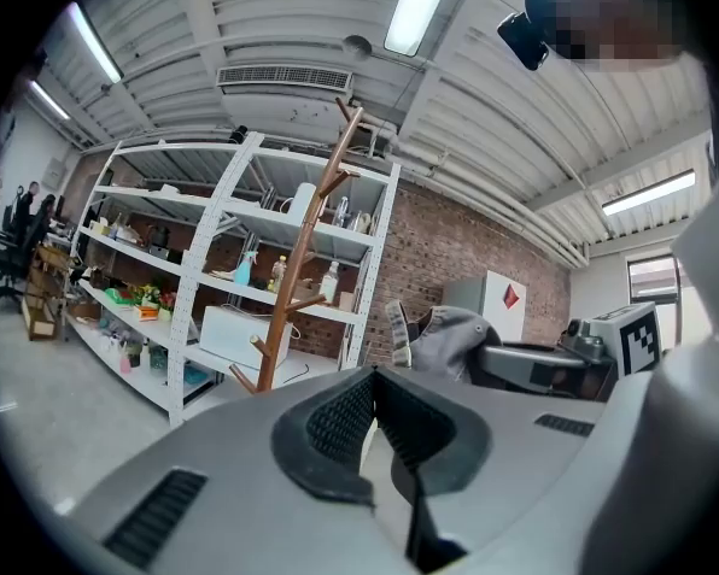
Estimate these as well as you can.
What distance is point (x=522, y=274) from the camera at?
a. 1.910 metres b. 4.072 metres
a. 1.910 metres
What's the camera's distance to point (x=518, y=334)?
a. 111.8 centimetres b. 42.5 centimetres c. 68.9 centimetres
a. 111.8 centimetres
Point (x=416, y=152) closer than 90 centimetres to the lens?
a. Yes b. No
b. No
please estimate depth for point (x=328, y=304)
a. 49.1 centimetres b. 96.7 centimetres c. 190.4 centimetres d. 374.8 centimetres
b. 96.7 centimetres
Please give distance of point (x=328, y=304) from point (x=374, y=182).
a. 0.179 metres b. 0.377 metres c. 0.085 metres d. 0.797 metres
d. 0.797 metres
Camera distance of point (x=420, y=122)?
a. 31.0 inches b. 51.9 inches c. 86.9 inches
b. 51.9 inches
